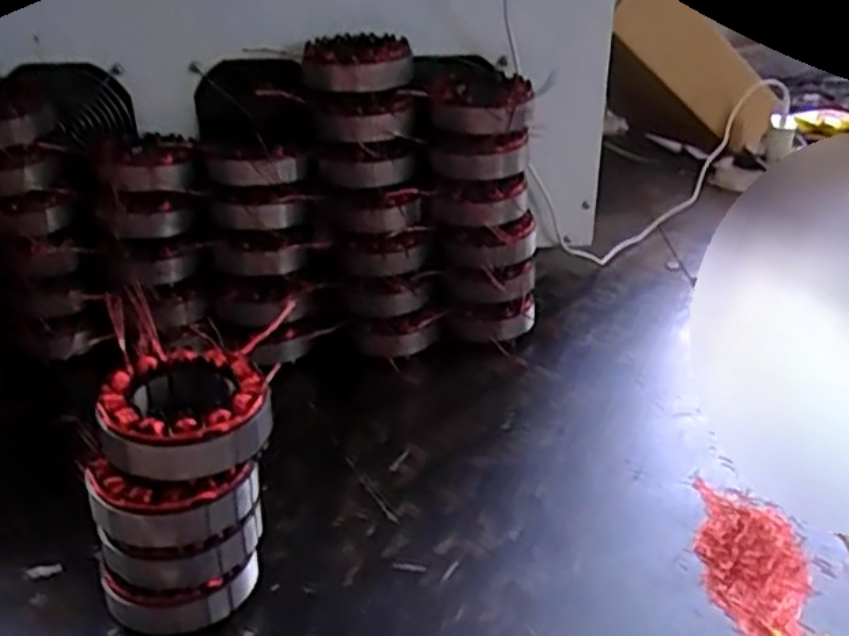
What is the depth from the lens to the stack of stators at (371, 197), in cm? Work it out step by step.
Edge pixels: (352, 33), (408, 357)
Physical size across the view ≈ 28.2 cm
Size in pixels = √((408 − 352)² + (357 − 33)²) = 329 px
Focal length ≈ 850 px
Distance from the camera = focal length × physical size ÷ size in pixels = 850 × 28.2 ÷ 329 = 72.9 cm
